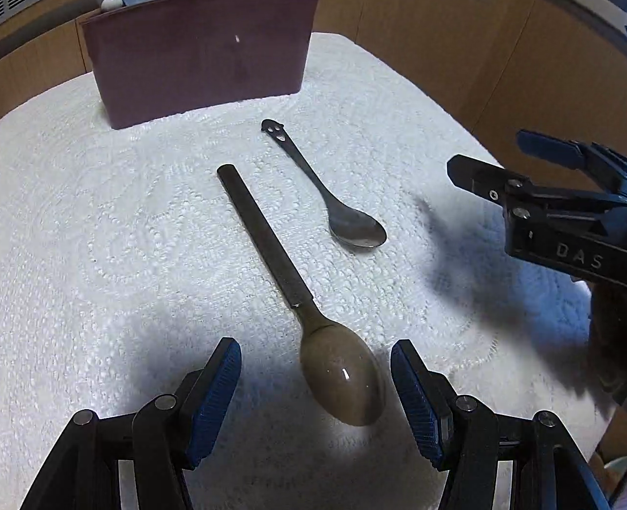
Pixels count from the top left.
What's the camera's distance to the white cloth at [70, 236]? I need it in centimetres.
13.6 centimetres.
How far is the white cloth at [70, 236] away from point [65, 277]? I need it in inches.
1.1 inches.
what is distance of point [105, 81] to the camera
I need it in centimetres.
15.3 centimetres.
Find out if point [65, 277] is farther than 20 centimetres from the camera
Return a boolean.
False
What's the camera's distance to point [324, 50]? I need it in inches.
12.5 inches.
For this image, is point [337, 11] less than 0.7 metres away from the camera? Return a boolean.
True
